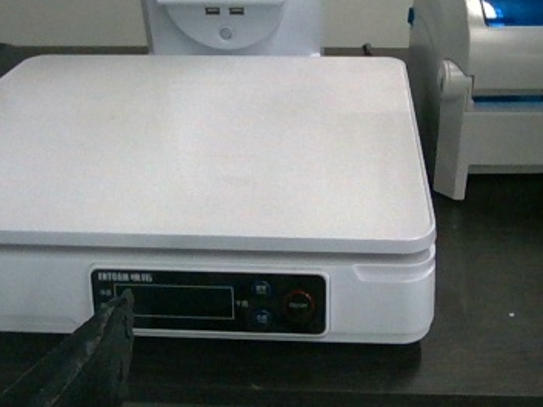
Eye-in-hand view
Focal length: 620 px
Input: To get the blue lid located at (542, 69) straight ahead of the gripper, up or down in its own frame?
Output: down
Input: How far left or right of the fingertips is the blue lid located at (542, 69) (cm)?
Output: right by 15.1
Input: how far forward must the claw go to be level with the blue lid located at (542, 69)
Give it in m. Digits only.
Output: 0.369
